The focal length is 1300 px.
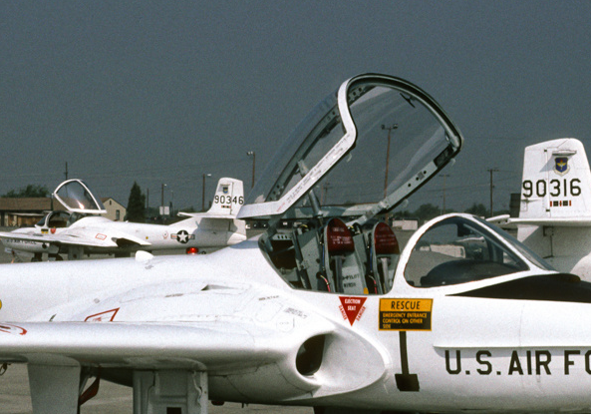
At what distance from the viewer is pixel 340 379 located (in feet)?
33.9

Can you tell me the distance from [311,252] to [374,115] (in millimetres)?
1309

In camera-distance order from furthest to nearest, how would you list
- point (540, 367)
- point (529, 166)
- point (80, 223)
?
point (80, 223) → point (529, 166) → point (540, 367)

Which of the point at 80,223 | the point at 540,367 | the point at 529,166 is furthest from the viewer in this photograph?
the point at 80,223

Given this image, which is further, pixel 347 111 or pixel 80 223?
pixel 80 223

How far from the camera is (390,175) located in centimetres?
1141

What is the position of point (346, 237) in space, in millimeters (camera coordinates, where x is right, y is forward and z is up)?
(424, 10966, -262)

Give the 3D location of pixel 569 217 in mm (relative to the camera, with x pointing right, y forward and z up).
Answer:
(4757, 23100, -209)

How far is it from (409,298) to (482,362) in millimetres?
772

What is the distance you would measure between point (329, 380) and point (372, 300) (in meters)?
0.73

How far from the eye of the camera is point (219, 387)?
10.5 metres

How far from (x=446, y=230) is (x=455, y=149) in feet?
4.24

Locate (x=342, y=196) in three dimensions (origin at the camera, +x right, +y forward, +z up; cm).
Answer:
(39, 1113, 9)

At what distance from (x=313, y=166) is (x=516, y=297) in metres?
2.04

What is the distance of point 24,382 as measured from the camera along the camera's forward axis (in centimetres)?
1780

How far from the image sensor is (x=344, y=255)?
10.9 metres

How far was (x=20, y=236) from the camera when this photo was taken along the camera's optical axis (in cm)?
4320

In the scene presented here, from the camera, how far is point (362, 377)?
10.2 metres

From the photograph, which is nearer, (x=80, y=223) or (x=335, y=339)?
(x=335, y=339)

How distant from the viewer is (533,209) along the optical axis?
929 inches

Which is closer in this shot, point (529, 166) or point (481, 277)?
point (481, 277)

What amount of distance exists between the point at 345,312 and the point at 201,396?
1337 mm

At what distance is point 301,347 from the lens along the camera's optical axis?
33.2ft
